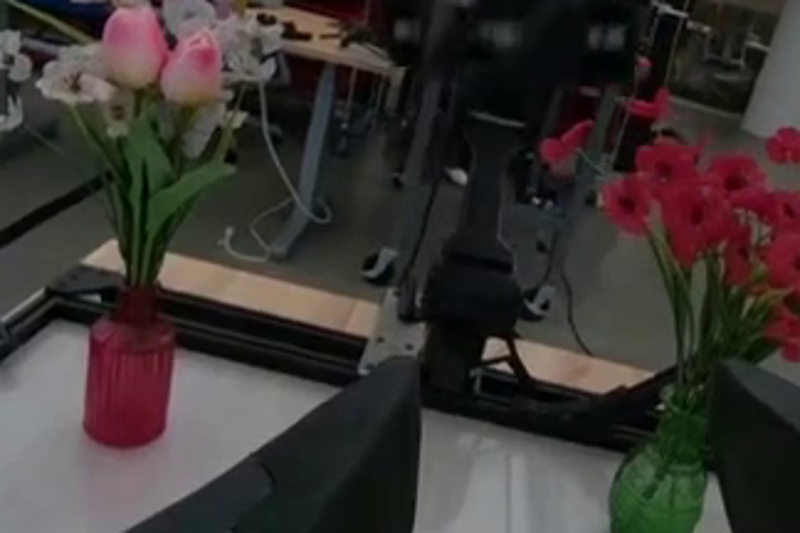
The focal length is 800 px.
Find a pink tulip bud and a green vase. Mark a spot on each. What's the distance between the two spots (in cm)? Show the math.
Pink tulip bud: at (132, 35), depth ≈ 44.5 cm
Green vase: at (658, 484), depth ≈ 61.4 cm
Offset in the image plane ≈ 44.3 cm
Depth offset = 61.4 - 44.5 = 16.9 cm
Straight-line distance = √(offset in the image plane² + depth offset²) = √(44.3² + 16.9²) = 47.4 cm
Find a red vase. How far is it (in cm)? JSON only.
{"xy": [132, 336], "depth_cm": 57.8}
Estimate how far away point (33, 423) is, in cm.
60.2
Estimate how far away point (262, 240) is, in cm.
297.9
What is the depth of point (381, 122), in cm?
416.0
